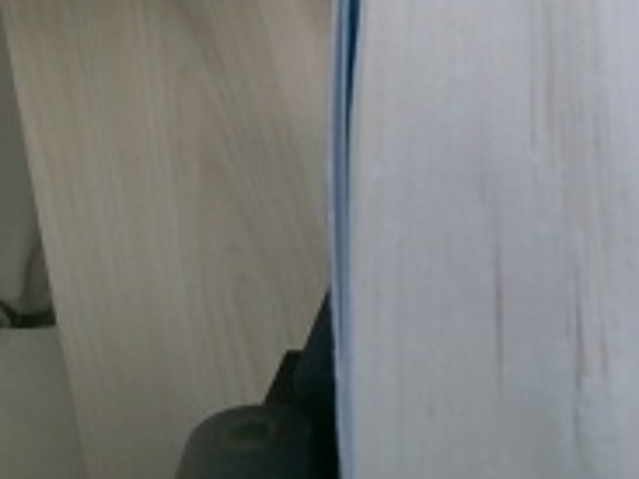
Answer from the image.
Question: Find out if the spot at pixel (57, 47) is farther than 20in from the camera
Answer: no

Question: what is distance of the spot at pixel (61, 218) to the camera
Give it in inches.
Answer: 13.1in

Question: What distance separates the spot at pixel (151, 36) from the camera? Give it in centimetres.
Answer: 34.8cm

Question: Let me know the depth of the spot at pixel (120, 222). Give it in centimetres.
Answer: 32.7cm

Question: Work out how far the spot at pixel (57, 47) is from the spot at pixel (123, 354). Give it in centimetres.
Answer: 13.9cm

